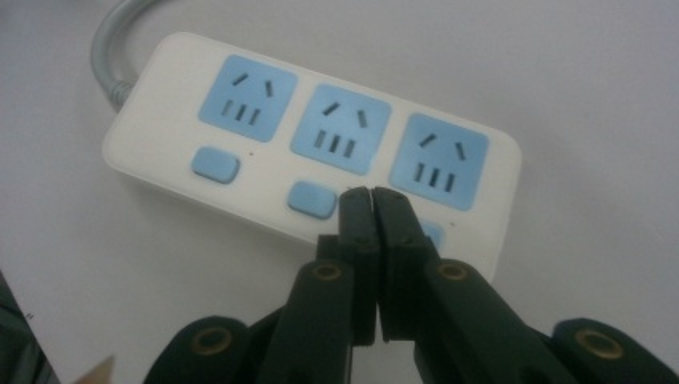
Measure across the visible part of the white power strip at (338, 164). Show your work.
Physical span ≈ 16.4 cm
Opposite edges: (128, 99), (509, 218)
Span in pixels = sqrt((509 - 128)^2 + (218 - 99)^2) = 399 px
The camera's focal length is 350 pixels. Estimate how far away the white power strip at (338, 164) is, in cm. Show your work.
Depth = focal length * physical span / span in pixels = 350 * 16.4 / 399 = 14.4 cm
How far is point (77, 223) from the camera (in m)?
0.163
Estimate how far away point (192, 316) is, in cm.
15.3
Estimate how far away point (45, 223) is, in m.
0.163
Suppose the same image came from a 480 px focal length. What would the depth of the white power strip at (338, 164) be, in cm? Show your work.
Depth = focal length * physical span / span in pixels = 480 * 16.4 / 399 = 19.7 cm
